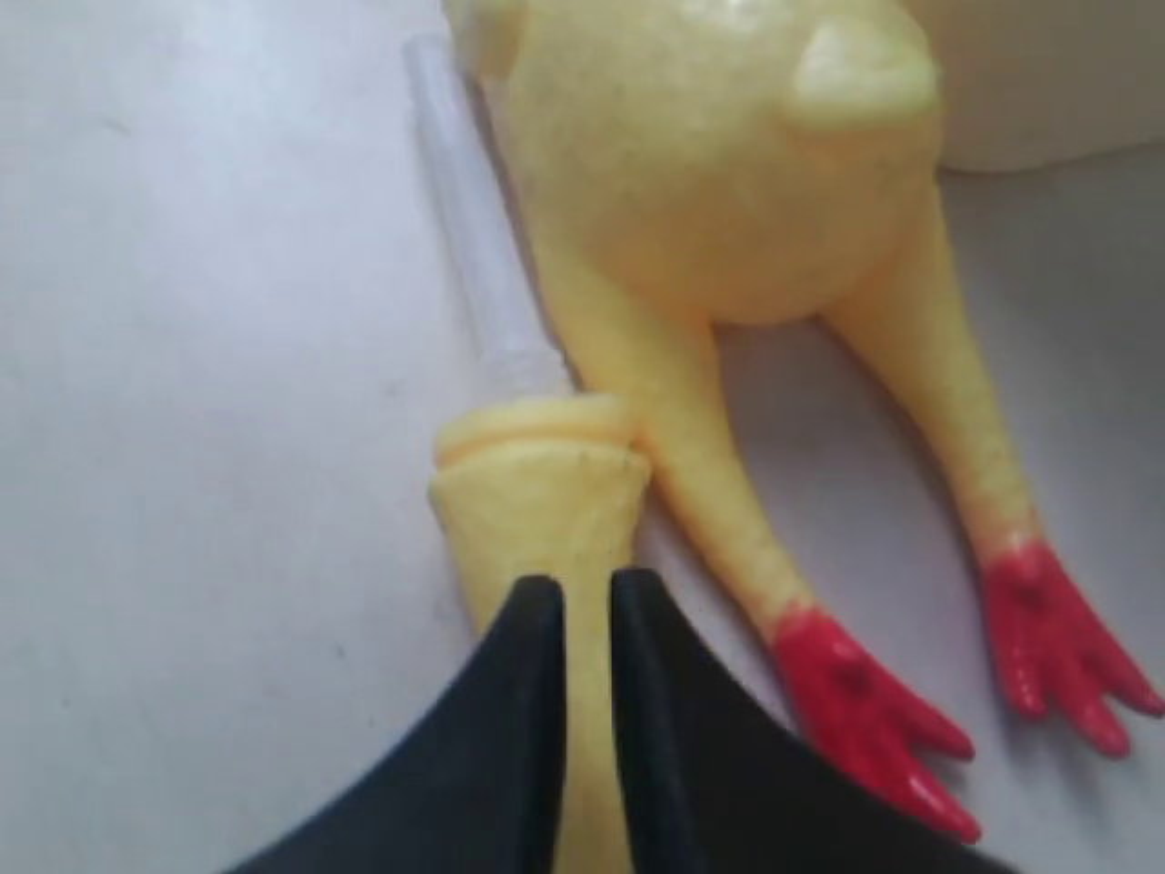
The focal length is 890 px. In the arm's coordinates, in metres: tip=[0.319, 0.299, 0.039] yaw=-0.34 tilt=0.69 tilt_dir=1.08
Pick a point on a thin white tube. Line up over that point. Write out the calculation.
Thin white tube: pixel (477, 237)
Spot straight below the gripper: (571, 656)
Error right in the image ≈ -0.017 m
Error up in the image ≈ 0.092 m
Image right, in the arm's axes = (cos(yaw), sin(yaw)) = (cos(-0.34), sin(-0.34)) = (0.943, -0.333)
Image up, in the arm's axes = (-sin(yaw), cos(yaw)) = (0.333, 0.943)
Move = error right * image right + error up * image up = -0.017 * (0.943, -0.333) + 0.092 * (0.333, 0.943) = (0.015, 0.092) m
Target = tip + move = (0.319, 0.299) + (0.015, 0.092) = (0.334, 0.391) m
Distance to move = sqrt(0.015^2 + 0.092^2) = 0.093 m
Already lined up (within 0.02 m)? 0.093 >= 0.02, so no
